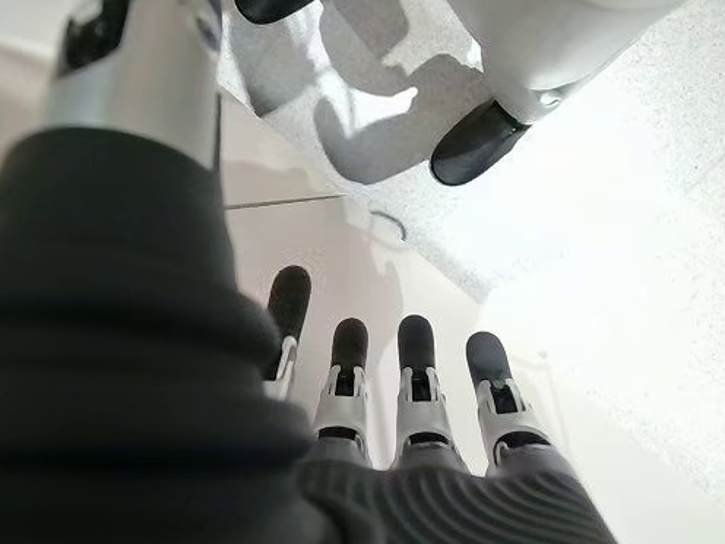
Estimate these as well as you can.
I'm trying to tell which is farther from the camera, the spot at (x=303, y=217) or the spot at (x=404, y=2).
=> The spot at (x=404, y=2).
Is the spot at (x=405, y=199) less than 300 millimeters out from the lens?
=> No.
Depth estimate for the spot at (x=677, y=307), please.
=> 577 millimeters.
How do the spot at (x=464, y=300) and the spot at (x=535, y=145) compare, which is closer to the camera?
=> The spot at (x=464, y=300).
How far off is the spot at (x=323, y=40) from whoever took this picture?
=> 567 millimeters.
How far are the spot at (x=303, y=217) and the spot at (x=323, y=40) from each other?
=> 371 millimeters.
